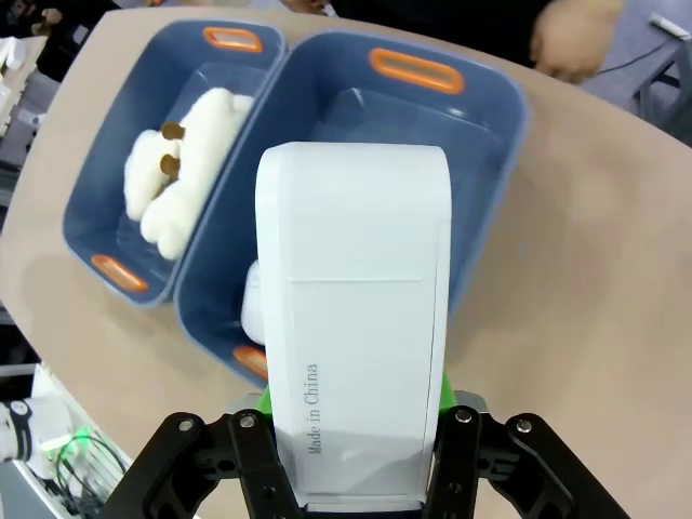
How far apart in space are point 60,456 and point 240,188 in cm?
72.7

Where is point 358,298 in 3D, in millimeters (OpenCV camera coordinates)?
(3, 7, 91)

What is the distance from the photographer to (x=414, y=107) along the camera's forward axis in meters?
0.351

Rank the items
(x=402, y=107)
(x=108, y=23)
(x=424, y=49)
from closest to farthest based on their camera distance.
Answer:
(x=424, y=49), (x=402, y=107), (x=108, y=23)

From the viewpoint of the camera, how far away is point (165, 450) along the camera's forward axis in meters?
0.088

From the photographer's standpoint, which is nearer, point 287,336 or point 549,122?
point 287,336

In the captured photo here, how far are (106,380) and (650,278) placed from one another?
62.8 cm

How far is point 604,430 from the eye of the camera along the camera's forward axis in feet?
0.901

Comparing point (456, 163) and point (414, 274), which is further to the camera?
point (456, 163)

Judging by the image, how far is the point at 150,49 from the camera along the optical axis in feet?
1.195

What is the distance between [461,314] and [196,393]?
11.31 inches

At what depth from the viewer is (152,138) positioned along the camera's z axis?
1.229 feet

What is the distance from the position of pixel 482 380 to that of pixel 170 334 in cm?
33.2

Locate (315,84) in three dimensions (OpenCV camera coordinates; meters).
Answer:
(-0.030, -0.173, 0.344)

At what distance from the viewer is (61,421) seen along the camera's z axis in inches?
23.99

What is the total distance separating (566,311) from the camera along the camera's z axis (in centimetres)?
30.2

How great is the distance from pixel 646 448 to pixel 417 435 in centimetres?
32.8

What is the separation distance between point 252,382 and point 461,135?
0.278 metres

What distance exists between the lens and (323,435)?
9.9cm

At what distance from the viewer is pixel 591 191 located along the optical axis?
307 mm

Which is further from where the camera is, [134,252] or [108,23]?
[108,23]

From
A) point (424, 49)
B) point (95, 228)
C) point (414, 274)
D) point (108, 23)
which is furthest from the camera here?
point (108, 23)

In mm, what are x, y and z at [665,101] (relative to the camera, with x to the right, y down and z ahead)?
(1049, -547, 892)
